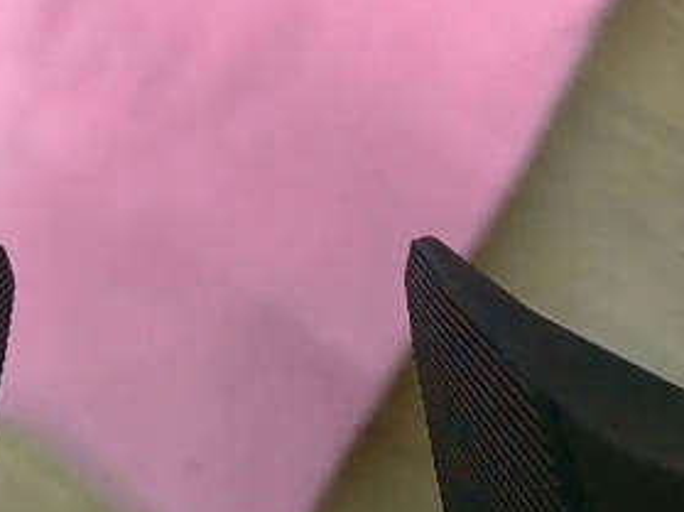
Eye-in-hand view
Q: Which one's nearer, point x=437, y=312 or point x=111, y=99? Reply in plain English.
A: Weighing point x=437, y=312 against point x=111, y=99 for camera distance, the nearer is point x=437, y=312.
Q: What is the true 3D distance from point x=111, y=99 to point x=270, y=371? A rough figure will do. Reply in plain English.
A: The real-world distance between point x=111, y=99 and point x=270, y=371 is approximately 79 mm.
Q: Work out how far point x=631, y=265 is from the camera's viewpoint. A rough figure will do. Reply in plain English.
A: Point x=631, y=265 sits 248 mm from the camera.
